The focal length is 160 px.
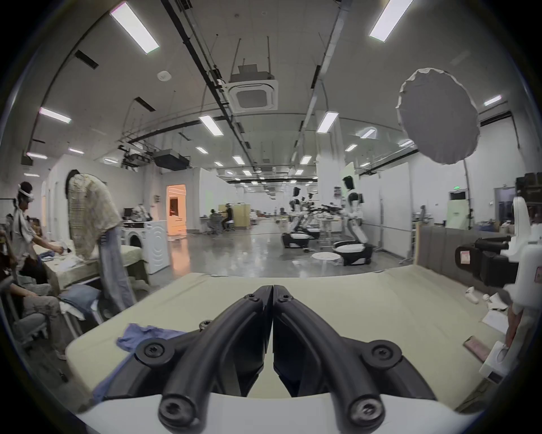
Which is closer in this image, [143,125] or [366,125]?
[143,125]

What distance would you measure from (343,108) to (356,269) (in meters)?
6.355

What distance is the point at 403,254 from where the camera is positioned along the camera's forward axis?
2.306 m

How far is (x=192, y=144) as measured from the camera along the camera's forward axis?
827.0cm

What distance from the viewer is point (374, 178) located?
130.87 inches

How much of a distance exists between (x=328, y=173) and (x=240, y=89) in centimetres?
477.2

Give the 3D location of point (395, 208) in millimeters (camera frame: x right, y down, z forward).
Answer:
(2483, -194, 2570)

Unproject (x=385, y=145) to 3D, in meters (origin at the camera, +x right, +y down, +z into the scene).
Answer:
(6.604, -4.147, 7.113)

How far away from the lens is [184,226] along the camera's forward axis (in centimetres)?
725.8

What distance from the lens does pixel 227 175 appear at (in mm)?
8691

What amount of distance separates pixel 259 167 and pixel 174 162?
4677mm

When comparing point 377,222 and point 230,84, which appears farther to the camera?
point 377,222

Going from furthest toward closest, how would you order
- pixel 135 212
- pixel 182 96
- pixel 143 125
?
pixel 143 125
pixel 182 96
pixel 135 212

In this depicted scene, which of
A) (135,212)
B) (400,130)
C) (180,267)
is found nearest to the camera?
(135,212)

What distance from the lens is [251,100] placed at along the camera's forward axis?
2.757m

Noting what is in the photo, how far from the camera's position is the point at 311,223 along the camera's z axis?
587.7 centimetres

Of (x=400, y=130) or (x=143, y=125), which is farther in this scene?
(x=400, y=130)

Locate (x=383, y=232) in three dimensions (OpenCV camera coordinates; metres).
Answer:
(2.540, 0.329, 3.053)

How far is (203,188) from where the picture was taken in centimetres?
723.1

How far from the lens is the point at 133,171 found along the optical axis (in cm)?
551.6

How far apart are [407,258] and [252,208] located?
726.2 cm

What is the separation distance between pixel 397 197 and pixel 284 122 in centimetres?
604.8

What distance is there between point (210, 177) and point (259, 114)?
4.039 meters
